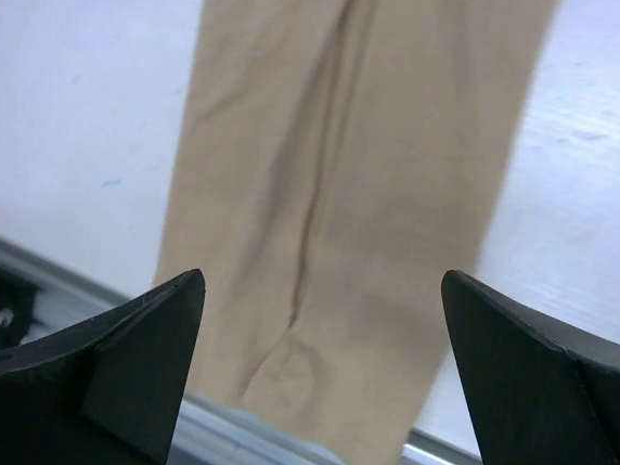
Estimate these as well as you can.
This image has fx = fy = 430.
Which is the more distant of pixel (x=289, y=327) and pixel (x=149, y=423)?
pixel (x=289, y=327)
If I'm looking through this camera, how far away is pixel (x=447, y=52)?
approx. 24.5 centimetres
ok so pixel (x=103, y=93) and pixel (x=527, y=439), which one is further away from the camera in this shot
pixel (x=103, y=93)
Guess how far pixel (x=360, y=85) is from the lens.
approx. 26.2 centimetres
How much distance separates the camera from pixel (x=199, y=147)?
approx. 29.9 centimetres
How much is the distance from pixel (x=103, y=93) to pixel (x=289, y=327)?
approx. 21.9 centimetres
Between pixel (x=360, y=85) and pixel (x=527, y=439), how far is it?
approx. 22.1 centimetres
